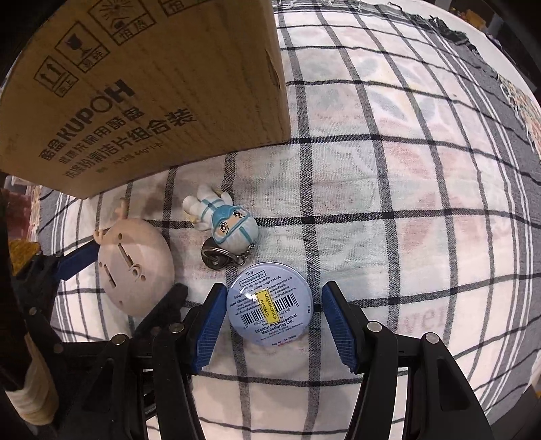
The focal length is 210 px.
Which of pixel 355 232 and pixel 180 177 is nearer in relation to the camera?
pixel 355 232

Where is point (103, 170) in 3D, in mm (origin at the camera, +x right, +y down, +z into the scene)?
(-135, -50, 118)

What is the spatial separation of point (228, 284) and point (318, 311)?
61 mm

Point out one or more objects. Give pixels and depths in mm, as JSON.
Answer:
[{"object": "round blue tin", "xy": [271, 305], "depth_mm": 109}, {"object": "small doctor-figure keychain", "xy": [227, 220], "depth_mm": 111}, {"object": "checked cloth", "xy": [406, 168], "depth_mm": 122}]

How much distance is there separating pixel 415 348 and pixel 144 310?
0.153m

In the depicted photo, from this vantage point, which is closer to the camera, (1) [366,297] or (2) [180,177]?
(1) [366,297]

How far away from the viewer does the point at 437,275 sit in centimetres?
11.1

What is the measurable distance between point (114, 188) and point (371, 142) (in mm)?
233

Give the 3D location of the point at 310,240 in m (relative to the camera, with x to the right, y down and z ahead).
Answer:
(0.023, 0.005, 0.128)

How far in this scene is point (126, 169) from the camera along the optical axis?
0.128 metres

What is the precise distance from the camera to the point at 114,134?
84 millimetres

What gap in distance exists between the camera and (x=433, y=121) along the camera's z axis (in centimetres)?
12.1

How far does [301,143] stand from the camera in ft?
0.444

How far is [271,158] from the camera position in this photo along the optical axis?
0.449 ft

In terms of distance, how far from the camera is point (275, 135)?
4.79 inches

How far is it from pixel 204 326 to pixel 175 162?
0.391ft

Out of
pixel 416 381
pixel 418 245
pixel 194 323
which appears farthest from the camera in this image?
pixel 418 245

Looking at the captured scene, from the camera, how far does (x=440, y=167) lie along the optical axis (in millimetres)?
118
